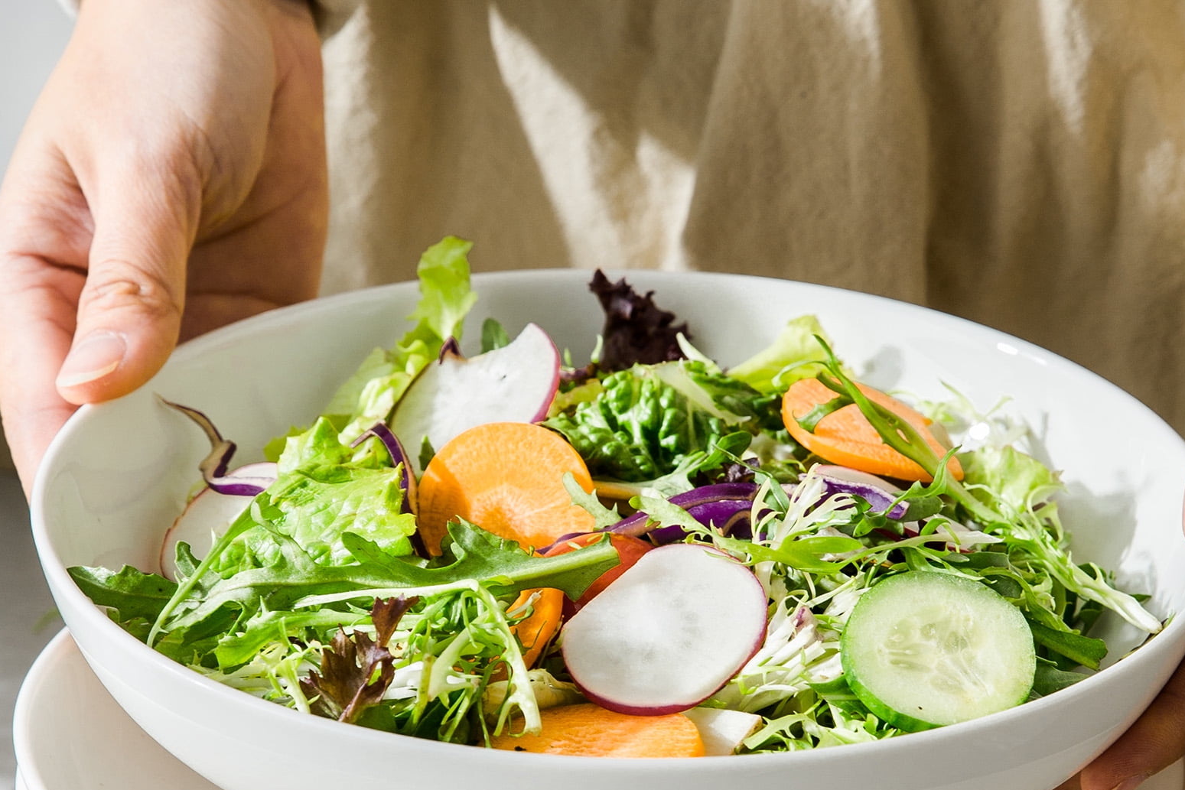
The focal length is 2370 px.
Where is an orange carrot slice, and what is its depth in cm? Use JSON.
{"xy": [607, 734], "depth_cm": 49.3}
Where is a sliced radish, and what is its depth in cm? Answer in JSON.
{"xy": [665, 632], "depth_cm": 50.7}
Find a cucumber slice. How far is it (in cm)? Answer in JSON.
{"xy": [936, 650], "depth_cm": 49.9}
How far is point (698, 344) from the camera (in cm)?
66.5
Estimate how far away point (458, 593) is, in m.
0.504
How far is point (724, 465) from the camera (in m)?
0.582
